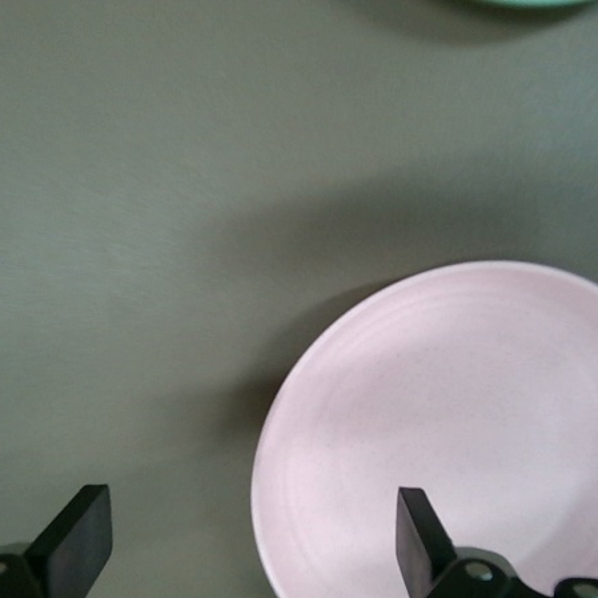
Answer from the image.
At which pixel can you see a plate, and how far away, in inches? column 481, row 448, 9.5 inches
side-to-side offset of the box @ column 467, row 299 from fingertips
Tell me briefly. I can't see the box here.
